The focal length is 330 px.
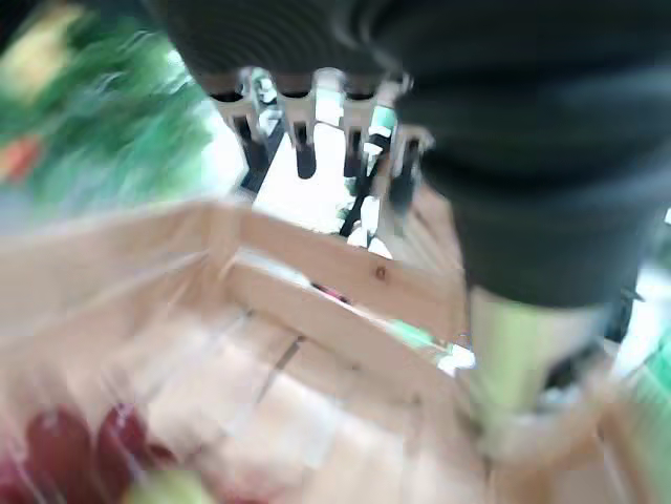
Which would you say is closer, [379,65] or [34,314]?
[379,65]

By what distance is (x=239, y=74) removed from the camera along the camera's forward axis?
0.105 meters

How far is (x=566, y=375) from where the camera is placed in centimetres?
14.0

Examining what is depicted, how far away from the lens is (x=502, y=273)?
9.2 centimetres

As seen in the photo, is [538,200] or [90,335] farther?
[90,335]

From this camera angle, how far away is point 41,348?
0.179 meters

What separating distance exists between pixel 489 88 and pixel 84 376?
242 mm

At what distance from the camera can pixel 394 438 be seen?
10.07 inches

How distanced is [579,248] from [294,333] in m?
0.254

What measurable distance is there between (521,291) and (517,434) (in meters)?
0.131

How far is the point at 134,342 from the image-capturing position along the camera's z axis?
0.220 meters

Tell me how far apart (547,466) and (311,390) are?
0.163 metres

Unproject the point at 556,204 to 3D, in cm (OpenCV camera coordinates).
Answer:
(4.2, -1.3, 6.5)

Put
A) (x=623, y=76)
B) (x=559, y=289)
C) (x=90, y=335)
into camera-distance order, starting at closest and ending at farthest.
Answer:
(x=623, y=76), (x=559, y=289), (x=90, y=335)

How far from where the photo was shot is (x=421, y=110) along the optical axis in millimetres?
65

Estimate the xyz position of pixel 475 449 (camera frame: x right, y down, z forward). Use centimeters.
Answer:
(9.7, 13.1, 24.0)

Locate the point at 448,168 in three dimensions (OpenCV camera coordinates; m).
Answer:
(0.024, -0.023, 0.074)

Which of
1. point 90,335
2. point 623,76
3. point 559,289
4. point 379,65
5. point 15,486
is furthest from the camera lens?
point 90,335

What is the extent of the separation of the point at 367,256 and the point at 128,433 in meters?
0.193

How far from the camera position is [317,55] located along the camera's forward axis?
0.248 ft

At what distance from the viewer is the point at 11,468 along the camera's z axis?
136 mm

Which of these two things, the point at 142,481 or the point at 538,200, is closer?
the point at 538,200
